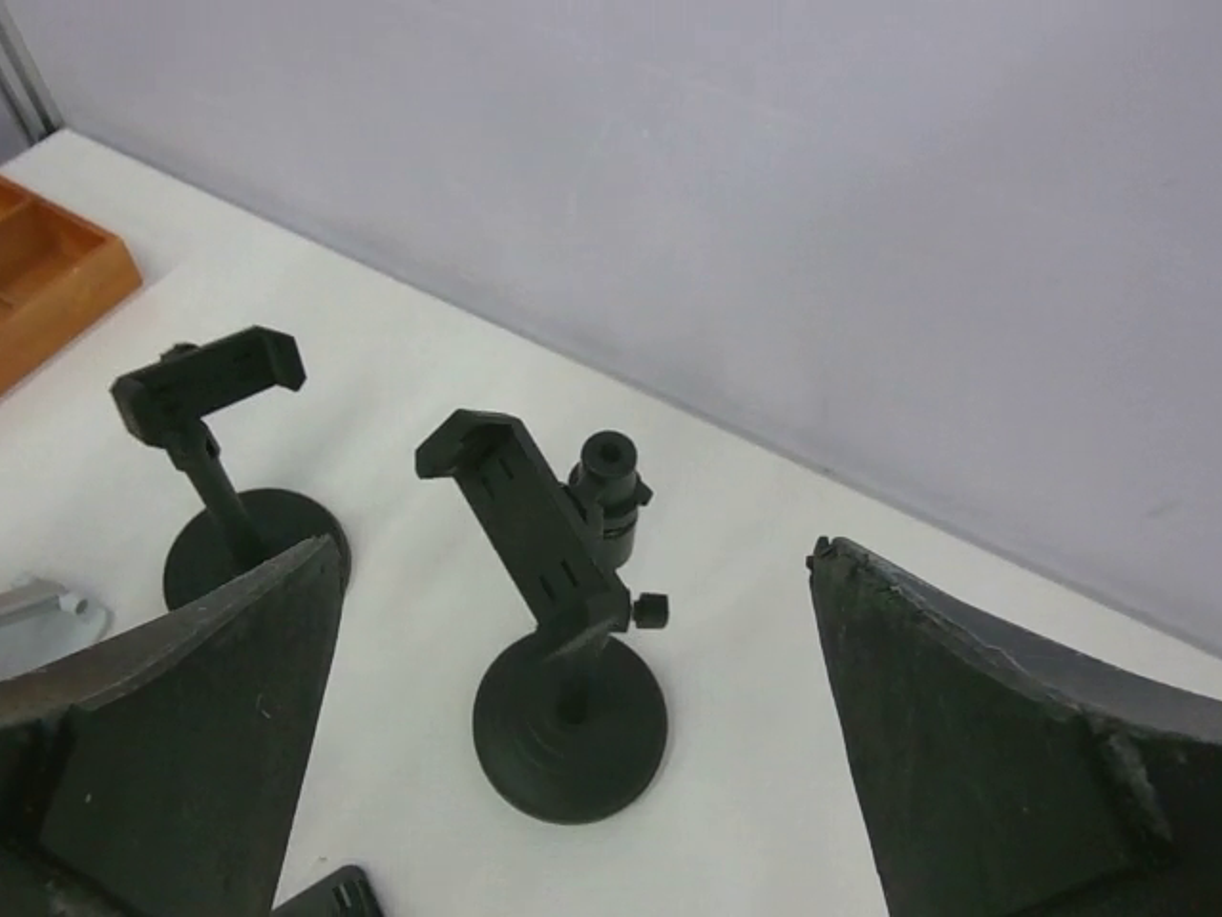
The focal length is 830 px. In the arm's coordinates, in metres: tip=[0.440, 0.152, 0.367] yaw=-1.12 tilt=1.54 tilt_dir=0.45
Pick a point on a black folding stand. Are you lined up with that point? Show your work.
Black folding stand: at (568, 696)
Where the gripper would land if lowered straight down: (524, 897)
Offset right in the image ≈ 0.018 m
Offset up in the image ≈ 0.096 m
Image right, in the arm's axes = (cos(yaw), sin(yaw)) = (cos(-1.12), sin(-1.12)) = (0.436, -0.900)
Image up, in the arm's axes = (-sin(yaw), cos(yaw)) = (0.900, 0.436)
Move = offset right × image right + offset up × image up = 0.018 × (0.436, -0.900) + 0.096 × (0.900, 0.436) = (0.094, 0.026) m
Goal = tip + move = (0.440, 0.152) + (0.094, 0.026) = (0.534, 0.178) m
Length of the move = √(0.094² + 0.026²) = 0.098 m
Lined up (within 0.02 m)? 0.098 ≥ 0.02, so no
